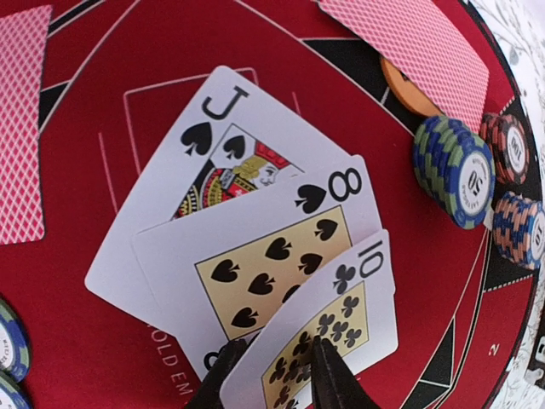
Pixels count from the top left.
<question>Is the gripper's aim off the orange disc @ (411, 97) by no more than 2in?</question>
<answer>No.</answer>
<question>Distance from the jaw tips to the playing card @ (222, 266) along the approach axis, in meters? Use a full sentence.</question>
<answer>Along where the gripper points, the separation between its tips and the playing card @ (222, 266) is 0.013m.</answer>
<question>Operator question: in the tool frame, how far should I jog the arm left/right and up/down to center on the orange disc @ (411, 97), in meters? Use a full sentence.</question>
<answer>In the gripper frame, pointing the fingers straight at the orange disc @ (411, 97) calls for a shift of 0.060m right and 0.081m up.</answer>
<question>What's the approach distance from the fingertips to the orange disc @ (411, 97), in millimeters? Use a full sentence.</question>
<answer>Counting only the direction the gripper points, the orange disc @ (411, 97) is ahead of the jaw tips by 60mm.</answer>
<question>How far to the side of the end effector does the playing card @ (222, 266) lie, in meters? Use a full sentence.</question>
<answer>The lateral offset of the playing card @ (222, 266) from the gripper fingertips is 0.018m left.</answer>
